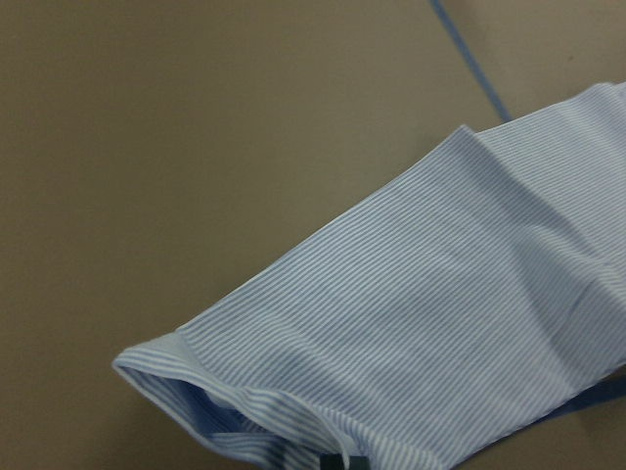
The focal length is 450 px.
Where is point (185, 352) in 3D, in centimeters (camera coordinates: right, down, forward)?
(-5.6, 5.0, 19.7)

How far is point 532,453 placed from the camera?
224mm

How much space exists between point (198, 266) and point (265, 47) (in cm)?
19.5

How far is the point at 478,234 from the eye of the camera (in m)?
0.29

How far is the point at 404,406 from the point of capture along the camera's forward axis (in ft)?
0.72

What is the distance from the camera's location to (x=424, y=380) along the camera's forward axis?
0.748 ft

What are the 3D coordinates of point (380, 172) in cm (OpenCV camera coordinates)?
(4.5, -4.3, 30.2)

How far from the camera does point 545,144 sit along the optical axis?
0.35m

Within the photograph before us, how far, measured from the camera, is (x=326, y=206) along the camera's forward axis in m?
0.28

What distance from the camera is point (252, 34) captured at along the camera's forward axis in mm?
352

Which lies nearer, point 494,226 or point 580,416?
point 580,416

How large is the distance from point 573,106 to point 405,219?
220mm

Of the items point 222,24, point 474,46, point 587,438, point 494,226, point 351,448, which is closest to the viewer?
point 351,448

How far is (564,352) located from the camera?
0.823ft

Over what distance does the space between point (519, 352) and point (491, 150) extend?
15.5cm

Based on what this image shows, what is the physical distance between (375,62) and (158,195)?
0.21 meters

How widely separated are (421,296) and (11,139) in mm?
247

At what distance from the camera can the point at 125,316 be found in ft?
0.71

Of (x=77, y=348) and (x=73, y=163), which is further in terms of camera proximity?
(x=73, y=163)

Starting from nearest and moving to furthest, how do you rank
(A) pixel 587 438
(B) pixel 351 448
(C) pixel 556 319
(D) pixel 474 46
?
1. (B) pixel 351 448
2. (A) pixel 587 438
3. (C) pixel 556 319
4. (D) pixel 474 46

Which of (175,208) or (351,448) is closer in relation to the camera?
(351,448)

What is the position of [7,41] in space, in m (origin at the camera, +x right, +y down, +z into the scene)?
(-0.200, -0.128, 0.294)

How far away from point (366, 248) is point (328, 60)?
17.1cm
